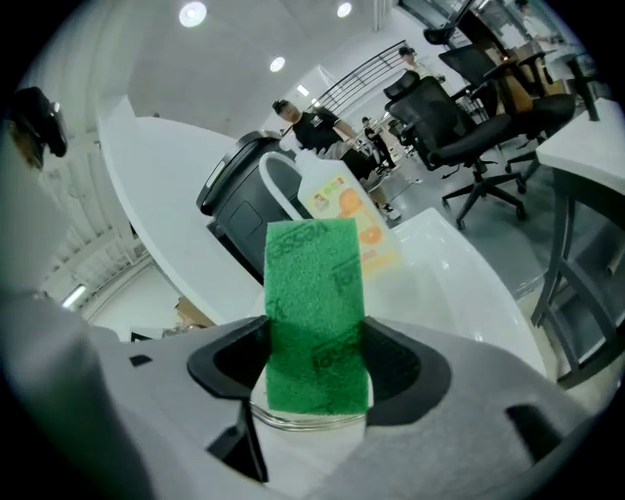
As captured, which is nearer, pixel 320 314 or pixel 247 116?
pixel 320 314

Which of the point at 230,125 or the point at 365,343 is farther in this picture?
the point at 230,125

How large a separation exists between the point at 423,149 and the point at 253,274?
128.0 cm

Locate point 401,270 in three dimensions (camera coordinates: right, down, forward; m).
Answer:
(0.172, 0.047, 0.260)

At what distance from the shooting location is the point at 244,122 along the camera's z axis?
374.0 cm

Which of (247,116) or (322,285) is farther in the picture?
(247,116)

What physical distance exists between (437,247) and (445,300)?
3.69 inches

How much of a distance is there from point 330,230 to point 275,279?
0.048 metres

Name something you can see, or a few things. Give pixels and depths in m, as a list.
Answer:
- sponge (314, 313): 0.089 m

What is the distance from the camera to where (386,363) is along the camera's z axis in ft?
0.201

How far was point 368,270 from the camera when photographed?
0.279 meters

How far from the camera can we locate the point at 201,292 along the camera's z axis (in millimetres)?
484

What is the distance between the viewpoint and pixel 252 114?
11.890 ft

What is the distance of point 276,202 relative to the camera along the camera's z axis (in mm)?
554

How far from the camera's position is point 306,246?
3.76 inches

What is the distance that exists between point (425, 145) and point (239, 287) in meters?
1.330

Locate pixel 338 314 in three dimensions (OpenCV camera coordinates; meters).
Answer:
(0.016, 0.043, 0.087)

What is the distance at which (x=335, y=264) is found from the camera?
9.2 centimetres
